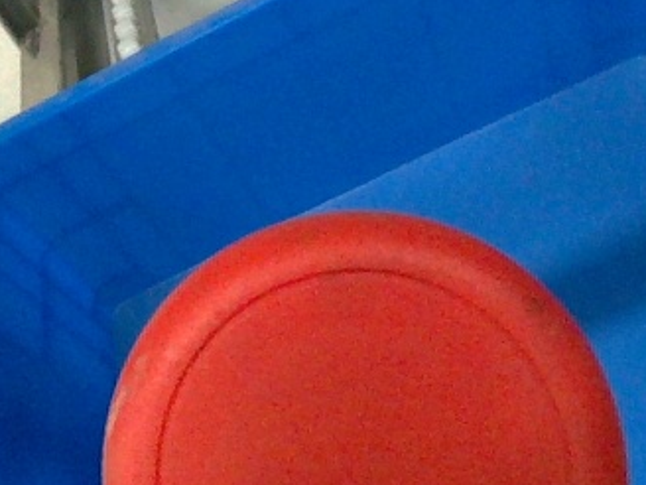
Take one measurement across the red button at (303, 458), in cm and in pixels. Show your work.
Actual size ~ 4.1 cm
Endpoints: (103, 458), (627, 458)
Size in the image = 627 - 103 = 524 px
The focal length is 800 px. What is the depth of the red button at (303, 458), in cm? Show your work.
Distance from the camera = focal length * actual size / size in the image = 800 * 4.1 / 524 = 6.3 cm
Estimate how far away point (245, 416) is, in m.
0.062
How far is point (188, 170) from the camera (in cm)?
47.1
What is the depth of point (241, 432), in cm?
6.1
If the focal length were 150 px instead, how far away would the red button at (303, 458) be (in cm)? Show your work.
Distance from the camera = focal length * actual size / size in the image = 150 * 4.1 / 524 = 1.2 cm
